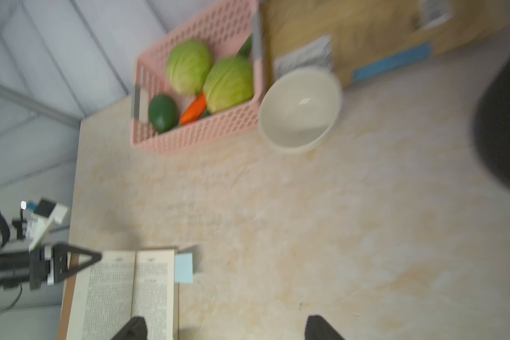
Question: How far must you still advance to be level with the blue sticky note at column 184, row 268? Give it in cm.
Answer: 26.4 cm

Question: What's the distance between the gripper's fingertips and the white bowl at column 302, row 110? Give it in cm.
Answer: 31.4 cm

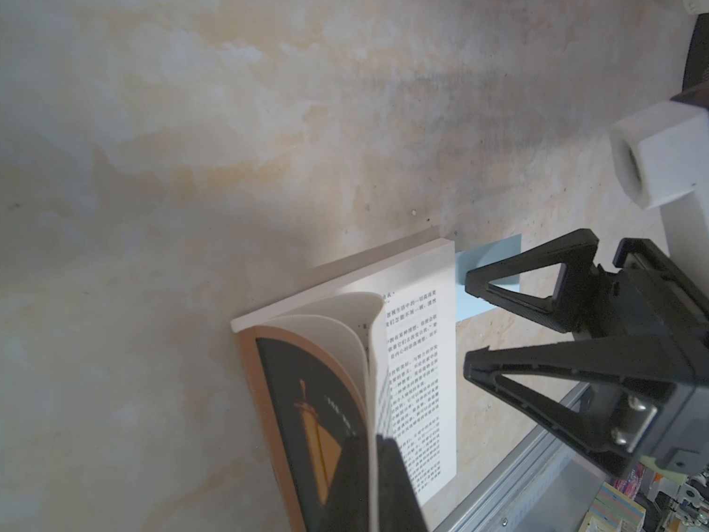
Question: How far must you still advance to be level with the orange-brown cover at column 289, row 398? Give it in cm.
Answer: 4.0 cm

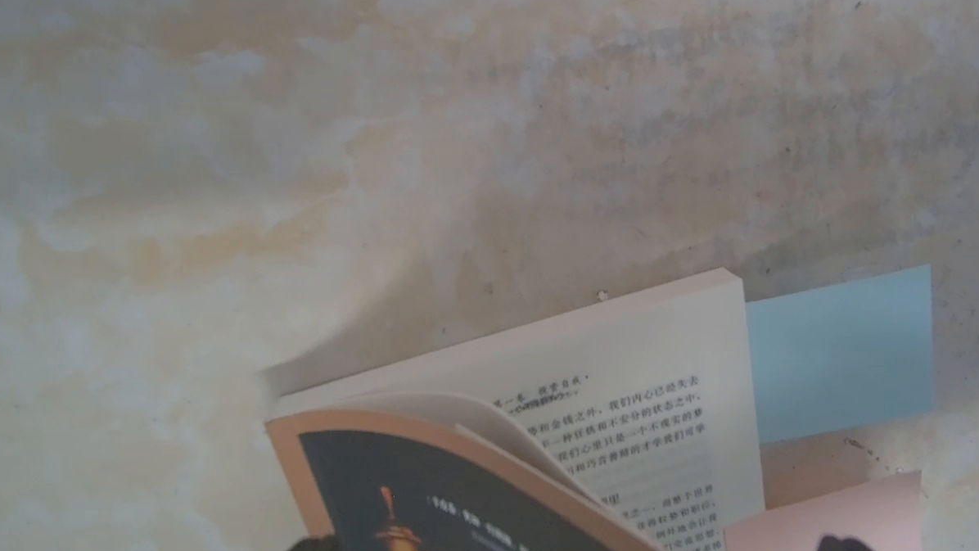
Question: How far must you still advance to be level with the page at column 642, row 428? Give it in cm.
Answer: 7.7 cm

